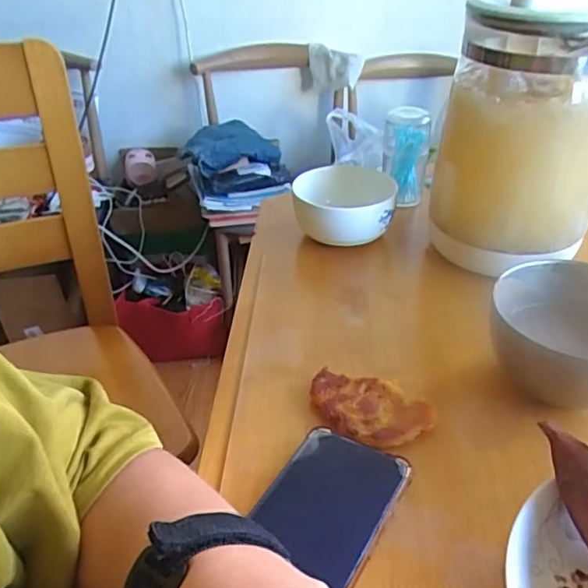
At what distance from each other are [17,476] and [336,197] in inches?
17.53

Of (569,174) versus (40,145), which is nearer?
(569,174)

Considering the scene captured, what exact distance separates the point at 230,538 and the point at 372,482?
0.133 meters

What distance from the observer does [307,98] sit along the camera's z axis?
1579mm

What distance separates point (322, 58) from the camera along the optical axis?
1.513 metres

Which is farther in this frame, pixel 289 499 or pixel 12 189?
pixel 12 189

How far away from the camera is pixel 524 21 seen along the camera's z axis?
1.314 feet

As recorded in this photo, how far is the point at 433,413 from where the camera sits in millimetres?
381

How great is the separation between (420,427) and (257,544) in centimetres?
17.8

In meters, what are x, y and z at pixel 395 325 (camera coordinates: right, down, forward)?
(0.086, 0.027, 0.477)

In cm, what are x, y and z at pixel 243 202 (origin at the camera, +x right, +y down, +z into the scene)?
(-11.9, -21.6, 139.2)

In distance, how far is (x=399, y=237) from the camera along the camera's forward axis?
617 millimetres

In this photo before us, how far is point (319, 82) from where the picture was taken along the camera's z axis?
1633 millimetres

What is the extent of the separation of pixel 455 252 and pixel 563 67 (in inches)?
6.93

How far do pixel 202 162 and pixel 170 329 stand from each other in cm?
47.9

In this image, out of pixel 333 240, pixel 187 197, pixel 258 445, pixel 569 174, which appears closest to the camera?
pixel 258 445

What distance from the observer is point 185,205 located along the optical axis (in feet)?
5.357

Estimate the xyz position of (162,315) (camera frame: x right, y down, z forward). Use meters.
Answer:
(-0.353, 0.062, 1.562)

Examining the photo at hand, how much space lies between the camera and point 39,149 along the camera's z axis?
0.941 m

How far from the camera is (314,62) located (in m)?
1.553

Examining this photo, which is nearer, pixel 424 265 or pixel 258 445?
pixel 258 445

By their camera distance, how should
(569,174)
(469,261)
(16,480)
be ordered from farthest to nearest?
(469,261)
(569,174)
(16,480)

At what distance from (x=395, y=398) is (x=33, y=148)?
0.781 meters
